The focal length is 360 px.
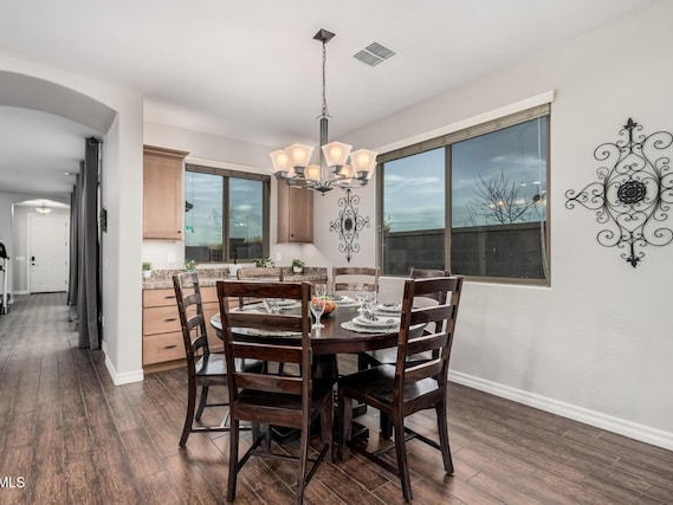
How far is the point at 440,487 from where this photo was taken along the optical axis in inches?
72.4

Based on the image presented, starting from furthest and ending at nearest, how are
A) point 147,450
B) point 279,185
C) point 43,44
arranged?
1. point 279,185
2. point 43,44
3. point 147,450

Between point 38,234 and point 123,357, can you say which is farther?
point 38,234

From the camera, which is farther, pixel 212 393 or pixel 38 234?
pixel 38 234

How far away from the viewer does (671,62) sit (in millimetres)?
2339

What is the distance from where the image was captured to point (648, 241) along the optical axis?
241 cm

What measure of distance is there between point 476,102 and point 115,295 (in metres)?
3.89

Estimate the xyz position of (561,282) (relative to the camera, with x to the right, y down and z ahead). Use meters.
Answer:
(1.70, 0.23, 2.79)

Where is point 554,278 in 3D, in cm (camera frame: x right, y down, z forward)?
(167, 20, 284)

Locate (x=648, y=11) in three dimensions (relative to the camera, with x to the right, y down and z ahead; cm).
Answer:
(202, -156, 241)

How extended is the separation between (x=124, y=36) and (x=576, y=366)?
4.08 meters

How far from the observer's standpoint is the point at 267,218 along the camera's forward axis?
205 inches

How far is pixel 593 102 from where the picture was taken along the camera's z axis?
8.66 feet

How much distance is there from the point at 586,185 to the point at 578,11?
1.15 m

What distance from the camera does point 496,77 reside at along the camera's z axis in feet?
10.5

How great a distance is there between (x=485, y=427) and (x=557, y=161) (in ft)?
6.74

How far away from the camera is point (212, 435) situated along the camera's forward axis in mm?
2284

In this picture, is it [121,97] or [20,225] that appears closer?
[121,97]

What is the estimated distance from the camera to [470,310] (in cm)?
339

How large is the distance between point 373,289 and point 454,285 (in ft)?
4.65

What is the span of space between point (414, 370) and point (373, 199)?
114 inches

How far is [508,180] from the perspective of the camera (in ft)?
10.6

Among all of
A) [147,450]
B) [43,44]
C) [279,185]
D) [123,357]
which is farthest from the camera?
[279,185]
